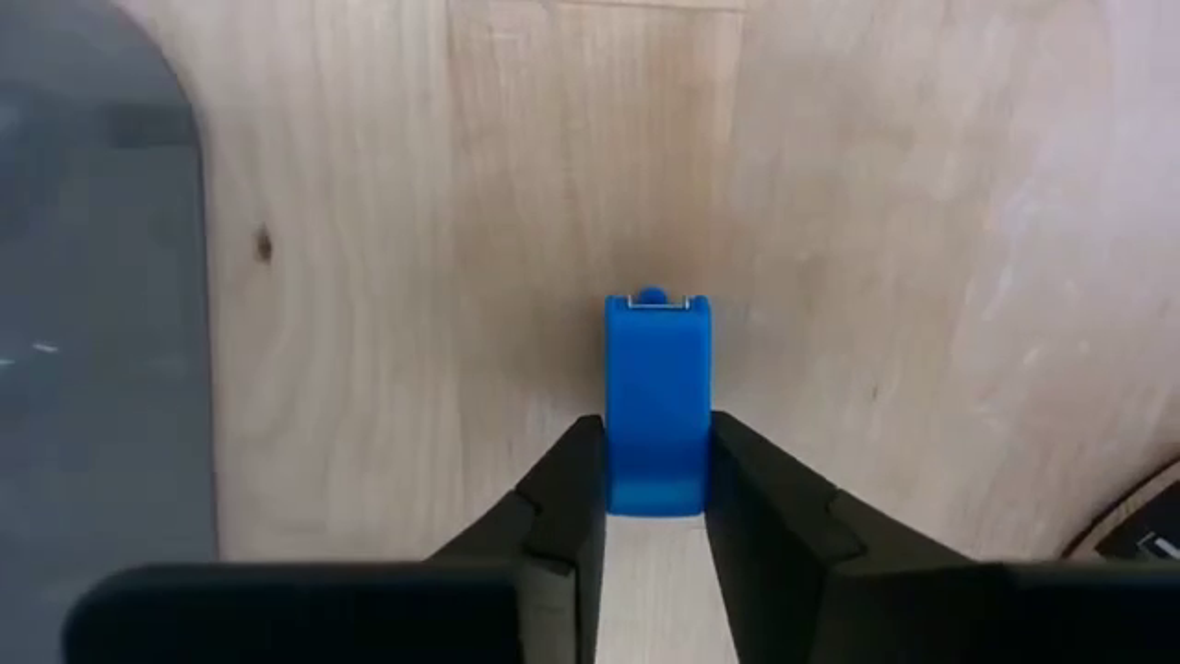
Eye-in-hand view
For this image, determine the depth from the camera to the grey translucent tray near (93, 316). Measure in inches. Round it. 4 in
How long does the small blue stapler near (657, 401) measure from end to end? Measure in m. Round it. 0.04 m
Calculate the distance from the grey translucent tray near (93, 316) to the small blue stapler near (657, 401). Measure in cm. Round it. 11 cm
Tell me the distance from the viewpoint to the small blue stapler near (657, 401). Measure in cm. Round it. 10 cm
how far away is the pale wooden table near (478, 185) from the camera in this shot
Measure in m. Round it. 0.10 m
